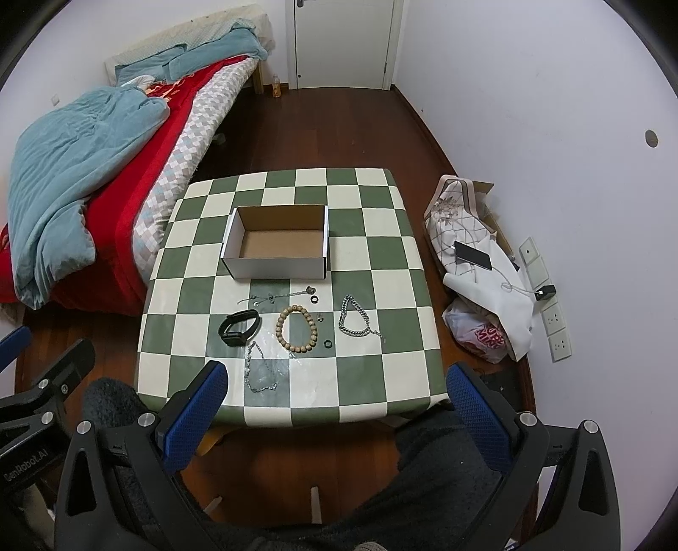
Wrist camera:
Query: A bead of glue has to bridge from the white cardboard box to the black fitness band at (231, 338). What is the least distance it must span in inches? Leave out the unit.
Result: 2.5
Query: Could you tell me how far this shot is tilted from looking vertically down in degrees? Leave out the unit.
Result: 30
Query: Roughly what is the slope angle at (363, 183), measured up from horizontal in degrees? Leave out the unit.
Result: 0
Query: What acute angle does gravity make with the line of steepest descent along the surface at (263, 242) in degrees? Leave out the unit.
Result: 89
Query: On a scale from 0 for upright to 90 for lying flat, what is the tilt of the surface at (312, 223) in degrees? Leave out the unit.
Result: 8
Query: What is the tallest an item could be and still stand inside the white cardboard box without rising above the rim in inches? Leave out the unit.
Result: 2.8
